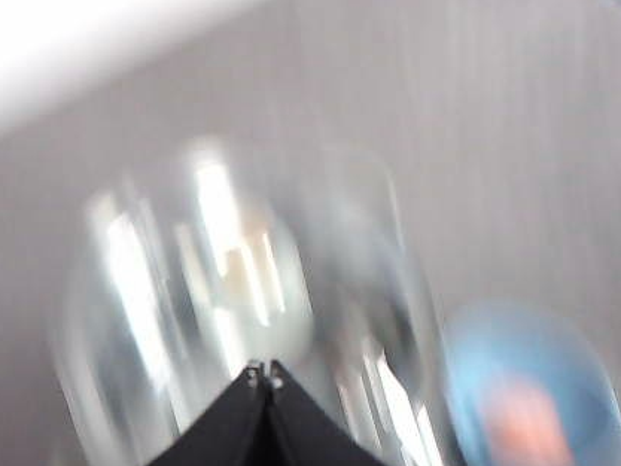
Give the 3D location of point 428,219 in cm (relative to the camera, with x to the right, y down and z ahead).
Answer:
(11.0, -1.2, 64.4)

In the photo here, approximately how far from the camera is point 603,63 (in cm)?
80.0

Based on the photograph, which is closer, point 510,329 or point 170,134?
point 510,329

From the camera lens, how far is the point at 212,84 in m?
0.763

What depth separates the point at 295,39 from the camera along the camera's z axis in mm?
816

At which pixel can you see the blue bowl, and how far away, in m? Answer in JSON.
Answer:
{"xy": [538, 411], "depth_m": 0.493}

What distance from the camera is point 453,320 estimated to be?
56.7 cm

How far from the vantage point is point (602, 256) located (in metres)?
0.620

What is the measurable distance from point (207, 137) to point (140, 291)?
11.17 inches

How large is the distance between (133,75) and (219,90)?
0.103 metres

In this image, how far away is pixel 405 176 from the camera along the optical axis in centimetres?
68.2

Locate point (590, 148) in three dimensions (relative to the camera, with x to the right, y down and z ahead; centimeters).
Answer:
(28.3, -8.6, 71.2)

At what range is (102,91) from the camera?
746 millimetres

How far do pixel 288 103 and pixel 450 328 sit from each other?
12.69 inches

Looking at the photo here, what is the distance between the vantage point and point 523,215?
2.135 feet

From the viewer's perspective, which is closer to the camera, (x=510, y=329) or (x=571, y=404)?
(x=571, y=404)

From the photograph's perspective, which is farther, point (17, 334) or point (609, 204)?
point (609, 204)

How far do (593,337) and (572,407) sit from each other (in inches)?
3.83
